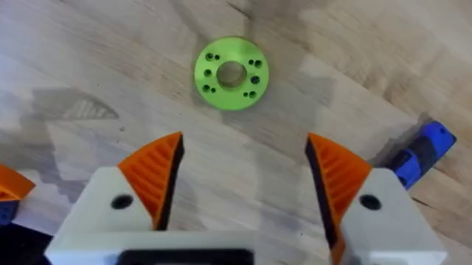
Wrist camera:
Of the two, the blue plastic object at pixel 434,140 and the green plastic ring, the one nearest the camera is the green plastic ring.
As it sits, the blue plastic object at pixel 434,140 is four centimetres tall.
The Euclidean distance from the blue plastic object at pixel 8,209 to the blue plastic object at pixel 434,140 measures sixty-two centimetres.
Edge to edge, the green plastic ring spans nine centimetres.
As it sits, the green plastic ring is two centimetres tall.
